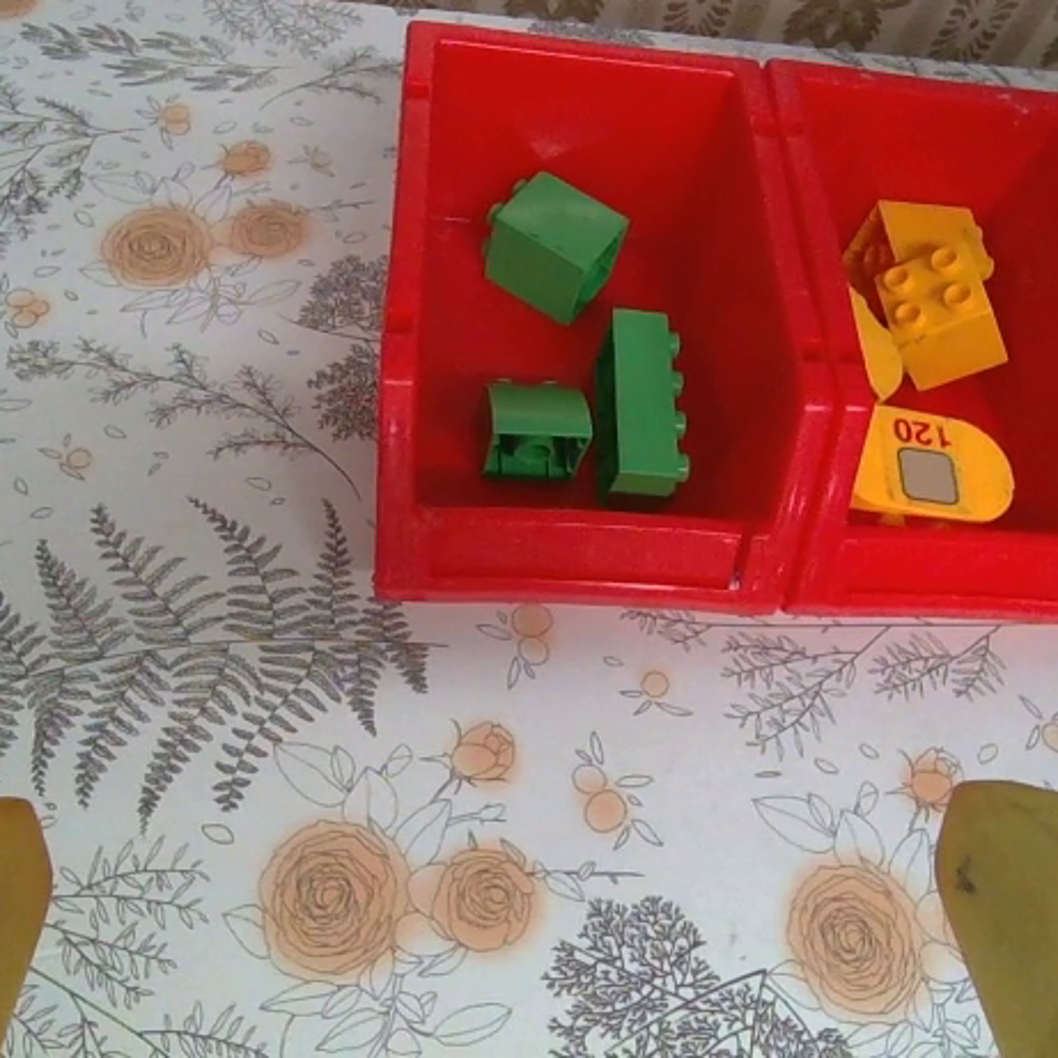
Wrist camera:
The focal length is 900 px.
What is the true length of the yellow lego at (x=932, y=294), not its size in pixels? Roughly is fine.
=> It's about 0.05 metres long.
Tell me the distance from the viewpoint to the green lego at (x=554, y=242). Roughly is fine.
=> It's about 0.31 metres away.
